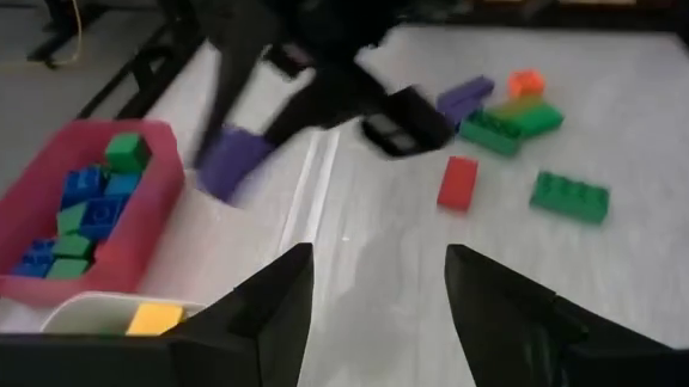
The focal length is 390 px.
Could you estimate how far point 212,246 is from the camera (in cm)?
37.2

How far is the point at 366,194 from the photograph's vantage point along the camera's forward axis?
408 millimetres

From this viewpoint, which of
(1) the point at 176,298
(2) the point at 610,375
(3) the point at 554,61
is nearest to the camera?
(2) the point at 610,375

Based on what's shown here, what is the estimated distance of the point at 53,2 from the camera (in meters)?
2.454

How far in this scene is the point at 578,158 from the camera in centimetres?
42.7

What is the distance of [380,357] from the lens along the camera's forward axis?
0.298m

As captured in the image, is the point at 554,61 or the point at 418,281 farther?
the point at 554,61

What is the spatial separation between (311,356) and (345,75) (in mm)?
216

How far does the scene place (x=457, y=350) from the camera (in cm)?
29.9

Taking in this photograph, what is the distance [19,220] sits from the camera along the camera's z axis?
34.6 centimetres

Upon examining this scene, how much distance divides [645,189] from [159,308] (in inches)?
17.90

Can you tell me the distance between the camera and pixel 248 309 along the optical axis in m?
0.068

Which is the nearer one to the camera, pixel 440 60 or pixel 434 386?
pixel 434 386

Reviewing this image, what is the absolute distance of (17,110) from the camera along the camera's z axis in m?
1.950

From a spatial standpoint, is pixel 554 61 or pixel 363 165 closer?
pixel 363 165

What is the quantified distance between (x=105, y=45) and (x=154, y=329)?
8.910 feet

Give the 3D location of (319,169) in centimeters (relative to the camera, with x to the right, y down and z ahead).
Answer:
(-2.8, -2.7, 43.5)

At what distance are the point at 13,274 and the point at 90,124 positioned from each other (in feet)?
0.532

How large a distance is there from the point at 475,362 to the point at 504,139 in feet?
1.244

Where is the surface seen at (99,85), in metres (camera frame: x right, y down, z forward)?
(-1.342, -0.593, 2.070)

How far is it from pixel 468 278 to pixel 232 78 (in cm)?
14.4

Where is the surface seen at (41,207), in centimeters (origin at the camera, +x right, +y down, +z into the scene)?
(-29.9, 1.4, 36.8)

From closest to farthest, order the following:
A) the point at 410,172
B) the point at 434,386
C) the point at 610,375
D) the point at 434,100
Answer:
the point at 610,375, the point at 434,386, the point at 410,172, the point at 434,100
